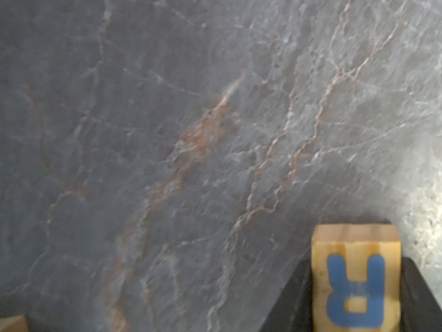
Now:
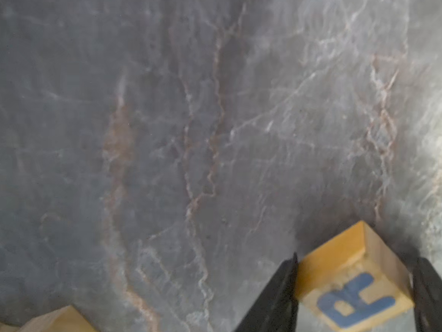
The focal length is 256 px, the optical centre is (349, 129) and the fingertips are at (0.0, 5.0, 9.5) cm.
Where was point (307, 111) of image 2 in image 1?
[388, 153]
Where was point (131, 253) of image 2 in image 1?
[147, 259]
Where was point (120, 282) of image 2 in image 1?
[110, 294]
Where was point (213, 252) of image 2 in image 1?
[243, 275]
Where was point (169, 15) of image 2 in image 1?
[302, 47]
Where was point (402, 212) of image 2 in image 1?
out of view
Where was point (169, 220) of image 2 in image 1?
[211, 228]
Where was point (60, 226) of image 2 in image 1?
[78, 209]
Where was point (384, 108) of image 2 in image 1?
out of view
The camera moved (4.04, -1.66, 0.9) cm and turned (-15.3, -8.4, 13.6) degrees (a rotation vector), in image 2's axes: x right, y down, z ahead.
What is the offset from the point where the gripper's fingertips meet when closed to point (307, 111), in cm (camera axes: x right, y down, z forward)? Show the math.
In image 1: (388, 153)
Lens distortion: small
With the camera's turn undone = (388, 153) rotated by (15.3, 8.4, -13.6) degrees = (425, 69)
Shift in x = 425 - 307 = 118 px
Pixels from centre = 425 - 349 = 76 px
Depth = (focal length · move right - pixels from centre · move ahead) / shift = (256 · 4.04 - 76 · 0.9) / 118 = (1034.24 - 68.4) / 118 = 965.84 / 118 = 8.2 cm
Right of the camera = (x - centre x) · depth / focal length = (307 - 349) · 8.2 / 256 = -1.3 cm
Down from the camera = (y - centre y) · depth / focal length = (111 - 129) · 8.2 / 256 = -0.6 cm
Offset = (right, down, depth) - fingertips = (-1.3, -0.6, 8.2) - (0.0, 5.0, 9.5) = (-1.3, -5.6, -1.3) cm
Between the fingers? no
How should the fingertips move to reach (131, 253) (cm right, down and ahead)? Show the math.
In image 1: (147, 259)
Lens distortion: small
With the camera's turn undone = (147, 259) rotated by (15.3, 8.4, -13.6) degrees = (240, 206)
Shift in x = 240 - 131 = 109 px
Pixels from centre = 240 - 349 = -109 px
Depth = (focal length · move right - pixels from centre · move ahead) / shift = (256 · 4.04 - (-109) · 0.9) / 109 = (1034.24 - (-98.1)) / 109 = 1132.34 / 109 = 10.4 cm
Right of the camera ≈ -8.9 cm
Down from the camera ≈ 4.7 cm
Offset = (right, down, depth) - fingertips = (-8.9, 4.7, 10.4) - (0.0, 5.0, 9.5) = (-8.9, -0.3, 0.9) cm
Between the fingers? no
